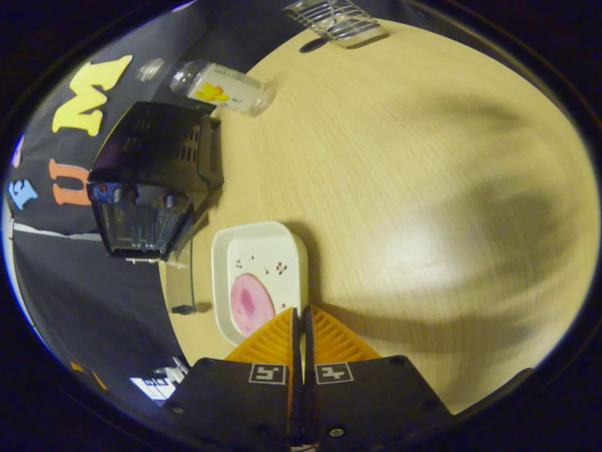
Input: I want to know how far the surface at [422, 324] is from the camera. A rough figure will do.
Output: around 91 mm
Input: I want to know how far the surface at [395, 133] is from the camera. A rough figure will do.
Output: around 118 mm
Input: I want to know how far the surface at [402, 191] is from the camera. A rough figure will do.
Output: around 113 mm
Input: I want to know how far the surface at [423, 324] is from the camera. A rough figure will do.
Output: around 91 mm
Input: I want to know how far the surface at [348, 372] is from the camera. A rough figure will do.
Output: around 55 mm
Input: I want to know how far the surface at [337, 351] is from the camera. A rough figure will do.
Output: around 80 mm
Input: Tell me the distance from the viewpoint to the surface at [417, 143]. A rough figure will do.
Output: around 107 mm
